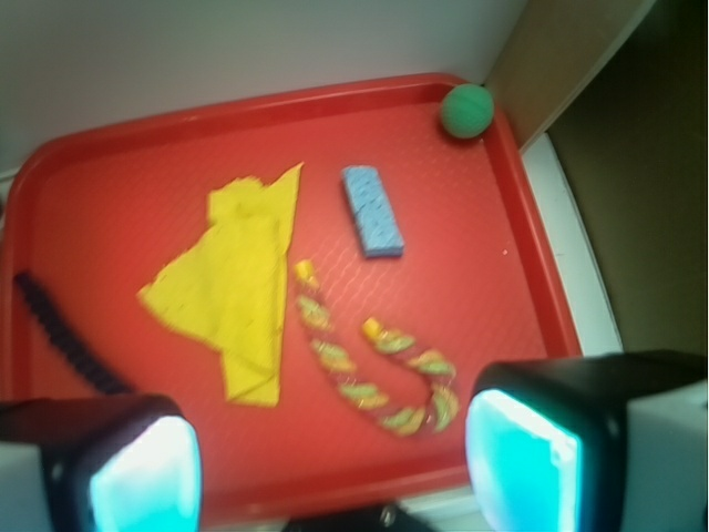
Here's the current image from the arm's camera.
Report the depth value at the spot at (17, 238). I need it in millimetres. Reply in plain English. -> It's about 268 mm away.
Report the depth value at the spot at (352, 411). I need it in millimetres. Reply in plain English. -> It's about 244 mm away.
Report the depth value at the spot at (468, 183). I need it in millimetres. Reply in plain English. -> It's about 288 mm away.
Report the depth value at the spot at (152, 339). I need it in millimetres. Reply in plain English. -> It's about 255 mm away.
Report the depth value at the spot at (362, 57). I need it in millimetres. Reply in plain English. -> It's about 271 mm away.
